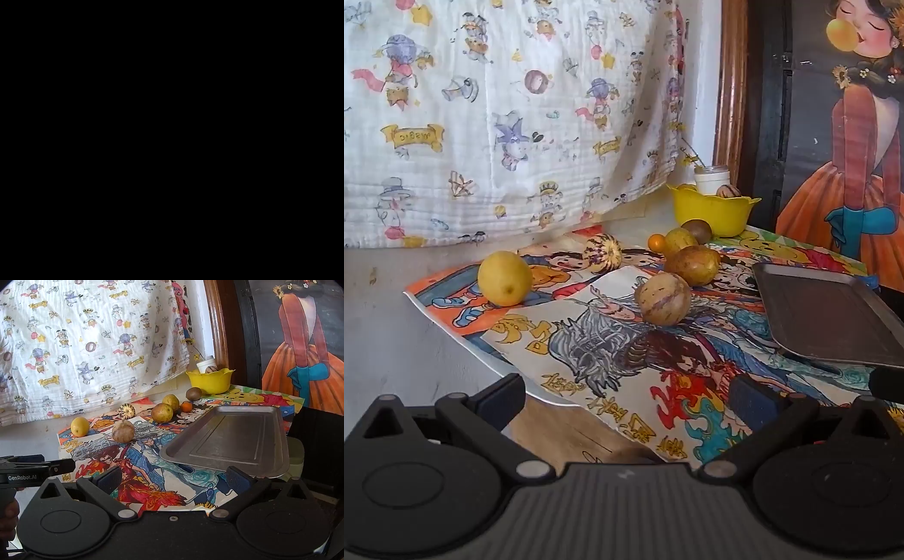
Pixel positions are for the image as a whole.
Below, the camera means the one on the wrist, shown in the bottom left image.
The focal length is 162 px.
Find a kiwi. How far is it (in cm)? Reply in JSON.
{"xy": [193, 393], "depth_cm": 58.3}
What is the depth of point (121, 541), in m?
0.04
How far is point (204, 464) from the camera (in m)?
0.24
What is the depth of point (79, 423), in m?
0.38
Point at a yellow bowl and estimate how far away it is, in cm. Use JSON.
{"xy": [209, 380], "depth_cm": 59.6}
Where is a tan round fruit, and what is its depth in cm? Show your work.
Pixel: (123, 433)
Edge pixels: (111, 431), (134, 431)
Apparent span = 134 − 111 = 23 px
Physical span ≈ 4.8 cm
Depth = focal length × physical span ÷ apparent span = 162 × 4.8 ÷ 23 = 33.8 cm
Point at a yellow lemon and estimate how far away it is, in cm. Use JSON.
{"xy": [80, 426], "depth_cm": 37.3}
